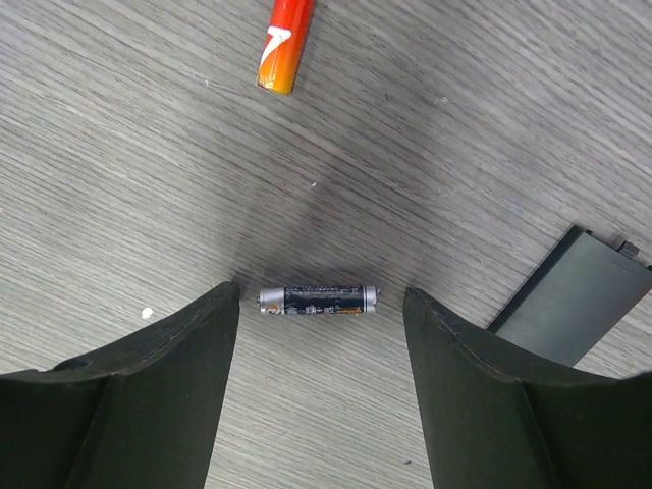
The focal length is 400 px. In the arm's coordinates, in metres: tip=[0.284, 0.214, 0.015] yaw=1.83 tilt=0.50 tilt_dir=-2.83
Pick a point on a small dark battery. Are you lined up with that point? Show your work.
Small dark battery: pixel (309, 300)
Spot straight below the gripper: (320, 292)
Error right in the image: about -0.004 m
Error up in the image: about 0.000 m
Image right, in the arm's axes = (cos(yaw), sin(yaw)) = (cos(1.83), sin(1.83)) = (-0.256, 0.967)
Image up, in the arm's axes = (-sin(yaw), cos(yaw)) = (-0.967, -0.256)
Move = error right * image right + error up * image up = -0.004 * (-0.256, 0.967) + 0.000 * (-0.967, -0.256) = (0.001, -0.004) m
New position = tip + move = (0.284, 0.214) + (0.001, -0.004) = (0.285, 0.210) m
Length of the move = sqrt(0.001^2 + (-0.004)^2) = 0.004 m
Lined up (within 0.02 m)? 0.004 < 0.02, so yes
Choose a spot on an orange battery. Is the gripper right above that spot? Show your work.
Orange battery: pixel (277, 58)
Spot straight below the gripper: (320, 292)
Error right in the image: about -0.011 m
Error up in the image: about 0.079 m
Image right, in the arm's axes = (cos(yaw), sin(yaw)) = (cos(1.83), sin(1.83)) = (-0.256, 0.967)
Image up, in the arm's axes = (-sin(yaw), cos(yaw)) = (-0.967, -0.256)
Move = error right * image right + error up * image up = -0.011 * (-0.256, 0.967) + 0.079 * (-0.967, -0.256) = (-0.074, -0.031) m
New position = tip + move = (0.284, 0.214) + (-0.074, -0.031) = (0.210, 0.183) m
Length of the move = sqrt((-0.074)^2 + (-0.031)^2) = 0.080 m
Lined up (within 0.02 m)? 0.080 >= 0.02, so no
